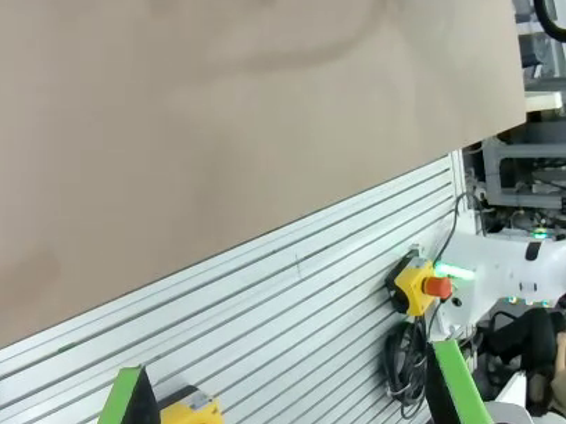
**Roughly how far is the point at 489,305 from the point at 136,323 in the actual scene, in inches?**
Somewhere around 27.2in.

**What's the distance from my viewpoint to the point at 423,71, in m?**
I'd estimate 0.684m.

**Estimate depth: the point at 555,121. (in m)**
It's about 2.471m away.

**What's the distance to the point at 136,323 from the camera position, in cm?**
Around 55.2cm.

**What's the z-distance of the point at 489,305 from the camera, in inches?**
The depth is 36.6in.

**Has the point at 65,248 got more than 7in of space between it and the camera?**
Yes.

